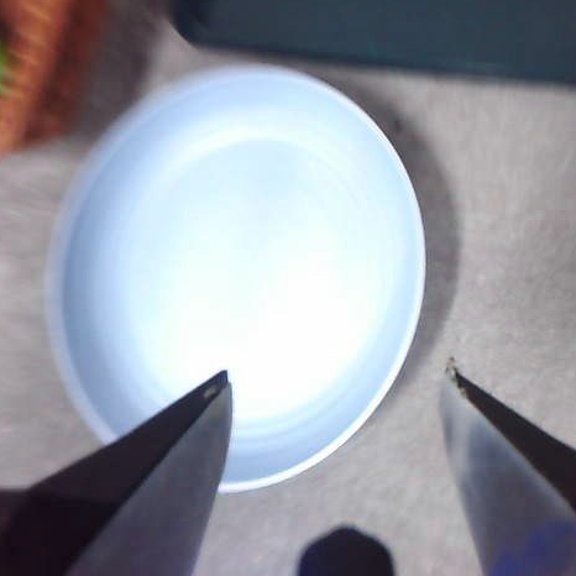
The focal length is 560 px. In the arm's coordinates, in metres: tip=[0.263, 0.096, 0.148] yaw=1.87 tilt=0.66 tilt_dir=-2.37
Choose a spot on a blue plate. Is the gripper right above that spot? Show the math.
Blue plate: pixel (119, 392)
Going straight down, the gripper lands at: (436, 403)
Offset right in the picture ≈ -0.171 m
Offset up in the picture ≈ 0.002 m
Picture right, in the arm's axes = (cos(yaw), sin(yaw)) = (cos(1.87), sin(1.87)) = (-0.295, 0.956)
Picture up, in the arm's axes = (-sin(yaw), cos(yaw)) = (-0.956, -0.295)
Move = offset right * picture right + offset up * picture up = -0.171 * (-0.295, 0.956) + 0.002 * (-0.956, -0.295) = (0.049, -0.164) m
Target = tip + move = (0.263, 0.096) + (0.049, -0.164) = (0.312, -0.068) m
Length of the move = sqrt(0.049^2 + (-0.164)^2) = 0.171 m
Lined up (within 0.02 m)? 0.171 >= 0.02, so no
